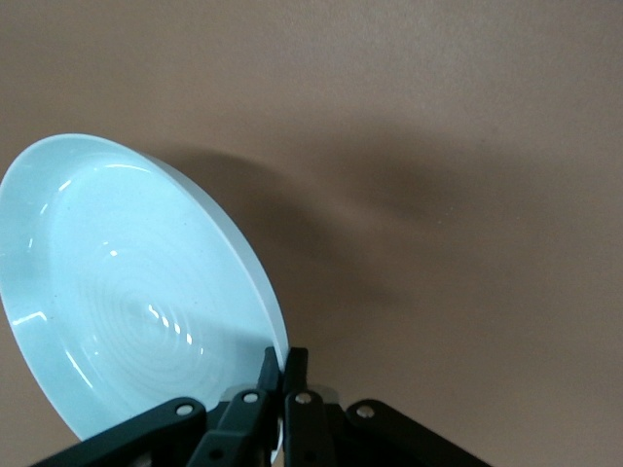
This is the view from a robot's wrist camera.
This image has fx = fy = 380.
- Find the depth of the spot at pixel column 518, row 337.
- About 9.6 inches
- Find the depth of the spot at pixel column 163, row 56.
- About 8.9 inches
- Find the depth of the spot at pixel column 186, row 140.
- About 9.5 inches
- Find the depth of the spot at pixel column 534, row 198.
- About 8.3 inches
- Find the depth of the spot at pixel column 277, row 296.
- About 10.5 inches
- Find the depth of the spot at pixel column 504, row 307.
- About 9.4 inches
